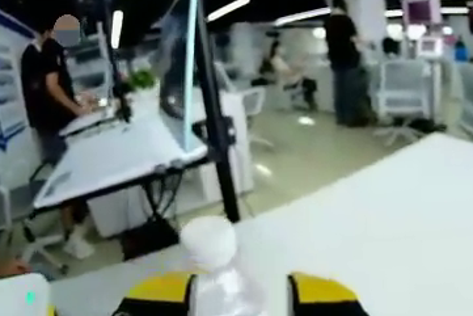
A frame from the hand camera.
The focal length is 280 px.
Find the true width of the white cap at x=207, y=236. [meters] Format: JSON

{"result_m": 0.029}

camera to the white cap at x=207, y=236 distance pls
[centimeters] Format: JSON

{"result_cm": 14.9}

